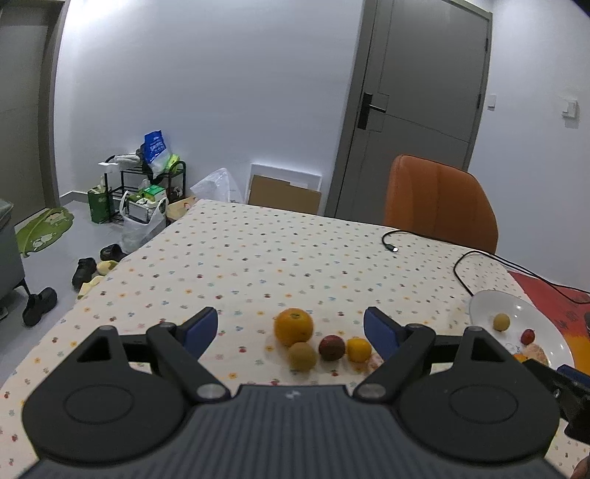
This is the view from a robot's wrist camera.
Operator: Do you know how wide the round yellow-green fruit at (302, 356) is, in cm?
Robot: It measures about 2.6cm.
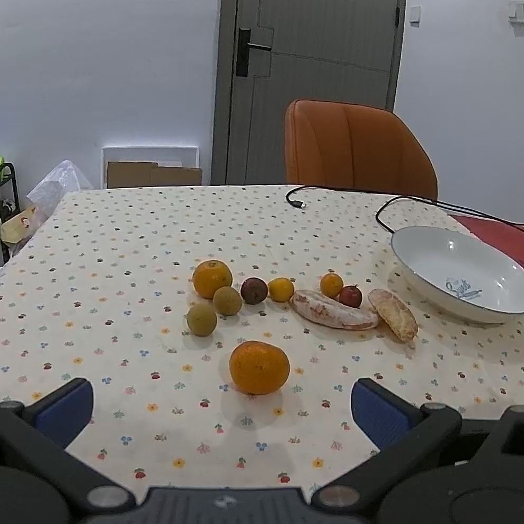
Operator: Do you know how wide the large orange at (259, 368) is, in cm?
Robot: It measures about 4.5cm.
